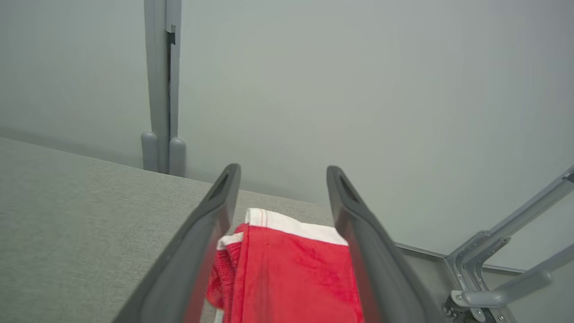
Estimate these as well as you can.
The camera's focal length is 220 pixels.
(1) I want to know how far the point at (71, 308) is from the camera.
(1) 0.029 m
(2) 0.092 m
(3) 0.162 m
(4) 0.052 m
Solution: 3
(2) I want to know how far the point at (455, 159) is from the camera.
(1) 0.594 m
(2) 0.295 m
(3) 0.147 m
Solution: 1
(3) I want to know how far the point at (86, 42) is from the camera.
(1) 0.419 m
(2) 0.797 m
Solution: 1
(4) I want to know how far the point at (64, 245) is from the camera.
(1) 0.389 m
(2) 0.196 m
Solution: 2
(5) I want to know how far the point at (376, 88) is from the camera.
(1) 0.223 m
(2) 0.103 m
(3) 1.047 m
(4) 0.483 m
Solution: 4
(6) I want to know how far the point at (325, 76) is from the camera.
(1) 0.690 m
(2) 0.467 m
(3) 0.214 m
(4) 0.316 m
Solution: 2
